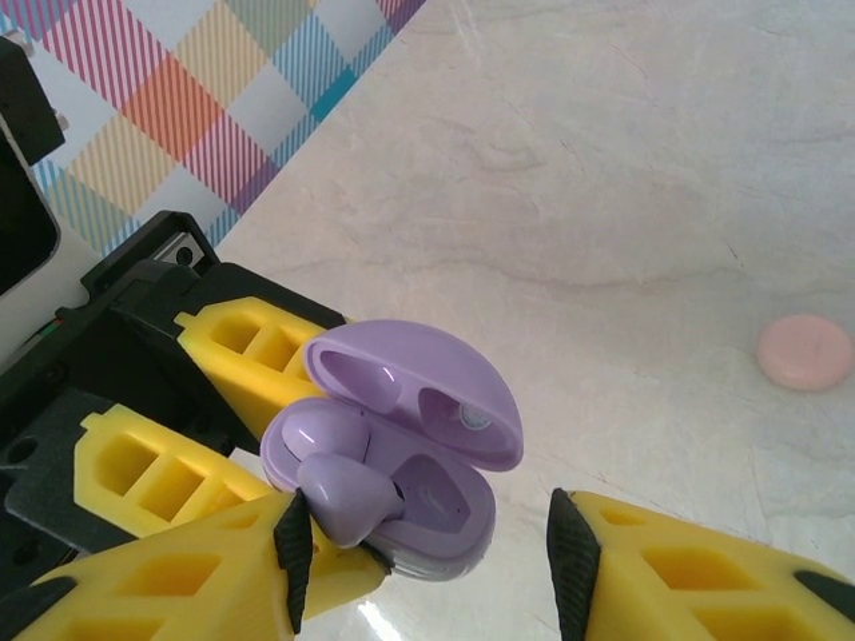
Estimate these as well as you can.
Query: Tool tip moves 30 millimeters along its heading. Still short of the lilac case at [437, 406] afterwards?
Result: No
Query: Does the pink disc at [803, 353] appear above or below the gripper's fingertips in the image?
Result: In the image, the pink disc at [803, 353] is above the gripper's fingertips.
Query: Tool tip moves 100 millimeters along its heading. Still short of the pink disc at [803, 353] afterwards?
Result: Yes
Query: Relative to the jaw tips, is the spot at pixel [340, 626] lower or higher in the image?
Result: In the image, the spot at pixel [340, 626] appears lower than the jaw tips.
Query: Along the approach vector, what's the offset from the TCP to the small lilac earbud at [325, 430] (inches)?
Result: 0.5 inches ahead.
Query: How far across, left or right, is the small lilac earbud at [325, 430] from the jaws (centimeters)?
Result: I'd say 2.0 centimeters to the left.
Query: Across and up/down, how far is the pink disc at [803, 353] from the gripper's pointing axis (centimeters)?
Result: It's 23.4 centimeters to the right and 8.7 centimeters down in the gripper's frame.
